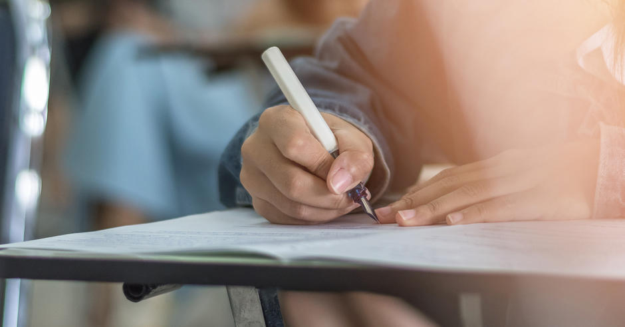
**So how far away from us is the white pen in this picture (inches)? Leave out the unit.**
19

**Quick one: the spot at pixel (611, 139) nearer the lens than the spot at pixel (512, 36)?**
yes

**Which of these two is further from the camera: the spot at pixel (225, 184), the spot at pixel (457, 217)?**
spot at pixel (225, 184)

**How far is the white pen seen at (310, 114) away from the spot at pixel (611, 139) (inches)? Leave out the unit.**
8

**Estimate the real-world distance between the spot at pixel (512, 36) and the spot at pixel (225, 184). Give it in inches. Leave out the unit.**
11

